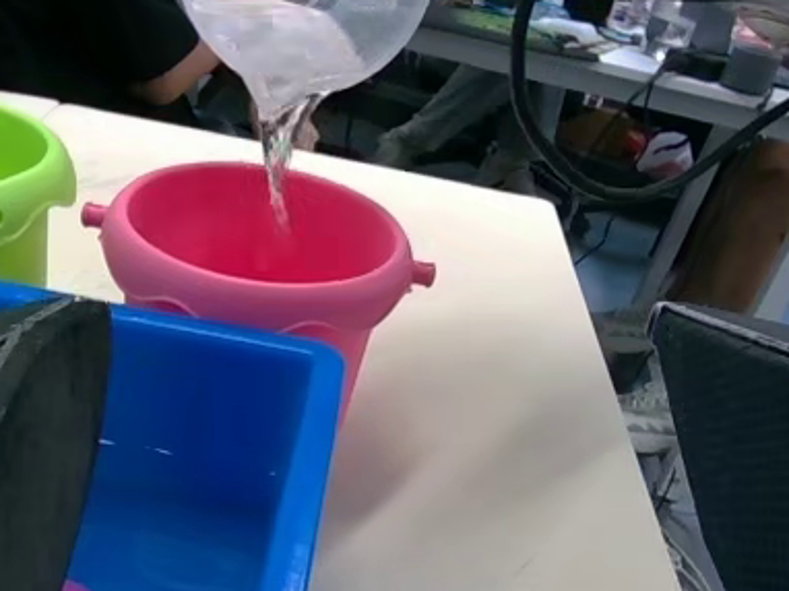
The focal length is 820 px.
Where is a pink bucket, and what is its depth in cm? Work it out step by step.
Position in the image: (195, 240)
Opposite edges: (123, 192), (387, 315)
Apparent size = √((387 - 123)² + (315 - 192)²) = 291 px
Actual size ≈ 11.1 cm
Distance = focal length · actual size / apparent size = 820 · 11.1 / 291 = 31.3 cm
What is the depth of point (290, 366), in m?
0.26
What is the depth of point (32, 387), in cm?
7.0
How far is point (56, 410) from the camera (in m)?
0.08
